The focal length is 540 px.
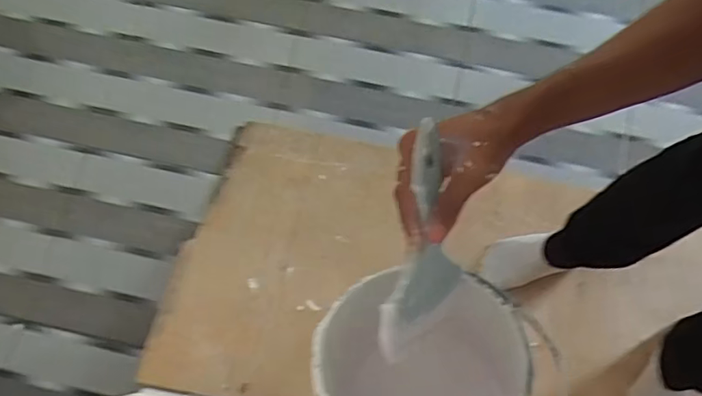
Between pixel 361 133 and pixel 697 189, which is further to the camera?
pixel 361 133

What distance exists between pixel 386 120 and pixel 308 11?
0.367m

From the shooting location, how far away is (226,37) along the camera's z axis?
4.506ft

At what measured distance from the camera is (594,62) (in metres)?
0.429

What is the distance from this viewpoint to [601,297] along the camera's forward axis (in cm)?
119.8

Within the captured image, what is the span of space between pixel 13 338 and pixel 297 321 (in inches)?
25.07

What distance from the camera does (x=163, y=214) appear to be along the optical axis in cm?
125.9

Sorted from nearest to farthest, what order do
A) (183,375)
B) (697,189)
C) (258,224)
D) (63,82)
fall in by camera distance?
(697,189) < (183,375) < (258,224) < (63,82)

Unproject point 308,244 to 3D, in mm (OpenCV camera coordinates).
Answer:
(-96, 106, 1228)

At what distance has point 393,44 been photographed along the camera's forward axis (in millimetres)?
1373

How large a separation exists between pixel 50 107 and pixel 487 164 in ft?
4.216

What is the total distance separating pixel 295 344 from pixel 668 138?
0.966 m

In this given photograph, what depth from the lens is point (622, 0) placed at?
144.6cm

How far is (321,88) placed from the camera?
1.330 m

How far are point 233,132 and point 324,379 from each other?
0.944 meters

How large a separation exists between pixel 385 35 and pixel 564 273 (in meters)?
0.725

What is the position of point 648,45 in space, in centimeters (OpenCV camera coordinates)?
(23.5, -12.0, 42.3)

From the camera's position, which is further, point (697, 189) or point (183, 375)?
point (183, 375)

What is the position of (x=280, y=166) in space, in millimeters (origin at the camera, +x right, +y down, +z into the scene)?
(-167, -75, 1265)

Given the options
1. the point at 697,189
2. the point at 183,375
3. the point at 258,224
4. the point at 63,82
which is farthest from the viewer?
the point at 63,82

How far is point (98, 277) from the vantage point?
122.0 cm

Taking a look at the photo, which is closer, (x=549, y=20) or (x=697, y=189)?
(x=697, y=189)

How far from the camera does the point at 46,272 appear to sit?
122.9 cm
